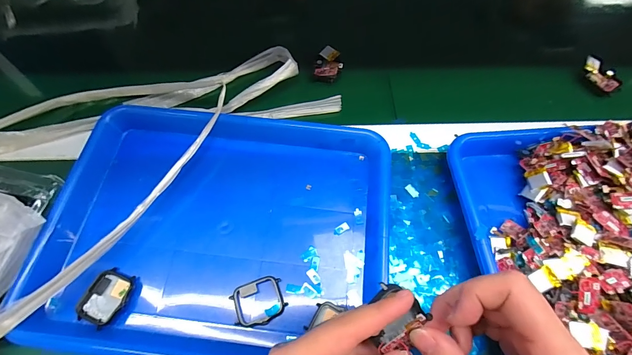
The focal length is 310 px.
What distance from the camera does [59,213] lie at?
1.011ft

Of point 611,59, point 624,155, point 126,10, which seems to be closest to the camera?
point 624,155

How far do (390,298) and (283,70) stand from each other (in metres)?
0.31

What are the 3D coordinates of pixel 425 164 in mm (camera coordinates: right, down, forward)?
(130, -15, 369)

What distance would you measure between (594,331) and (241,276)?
0.989 ft

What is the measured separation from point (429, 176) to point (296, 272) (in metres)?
0.19

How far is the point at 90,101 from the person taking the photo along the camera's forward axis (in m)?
0.41

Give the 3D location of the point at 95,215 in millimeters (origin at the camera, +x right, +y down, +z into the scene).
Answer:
(-237, 41, 334)

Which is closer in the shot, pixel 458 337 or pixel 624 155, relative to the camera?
pixel 458 337

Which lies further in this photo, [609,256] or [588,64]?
[588,64]

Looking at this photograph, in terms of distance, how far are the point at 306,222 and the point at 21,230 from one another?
25.5 centimetres

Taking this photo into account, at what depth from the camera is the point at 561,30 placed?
3.267 feet

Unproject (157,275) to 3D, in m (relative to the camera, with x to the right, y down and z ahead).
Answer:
(-0.156, 0.096, 0.306)

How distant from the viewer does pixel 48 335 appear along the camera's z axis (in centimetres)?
26.6

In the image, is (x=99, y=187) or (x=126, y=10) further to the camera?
(x=126, y=10)

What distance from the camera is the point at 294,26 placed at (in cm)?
107.5

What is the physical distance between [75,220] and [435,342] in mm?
348

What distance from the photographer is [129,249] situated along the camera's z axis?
12.21 inches

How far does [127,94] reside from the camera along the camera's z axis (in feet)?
1.33

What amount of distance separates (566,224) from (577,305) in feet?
0.24

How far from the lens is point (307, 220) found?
331 millimetres

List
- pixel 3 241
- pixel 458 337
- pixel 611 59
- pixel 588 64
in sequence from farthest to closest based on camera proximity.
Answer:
pixel 611 59 → pixel 588 64 → pixel 3 241 → pixel 458 337

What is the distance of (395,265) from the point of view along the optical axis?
0.32 m
